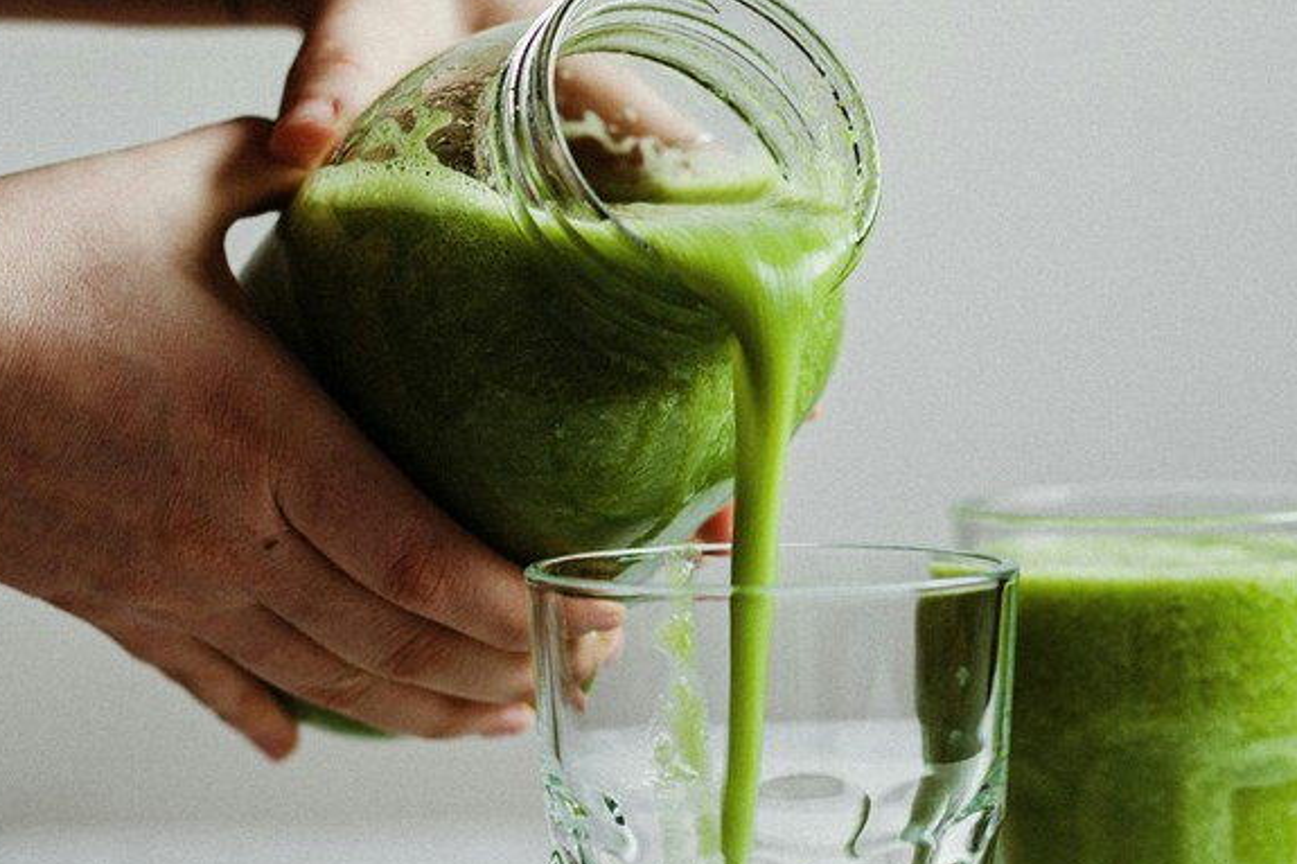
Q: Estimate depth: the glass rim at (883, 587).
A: Around 60.2 centimeters.
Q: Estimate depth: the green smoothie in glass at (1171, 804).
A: Around 71.6 centimeters.
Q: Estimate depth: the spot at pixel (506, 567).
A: Around 69.7 centimeters.
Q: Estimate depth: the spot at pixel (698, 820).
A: Around 61.3 centimeters.
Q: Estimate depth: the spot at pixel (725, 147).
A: Around 69.8 centimeters.
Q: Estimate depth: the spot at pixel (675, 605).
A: Around 59.8 centimeters.
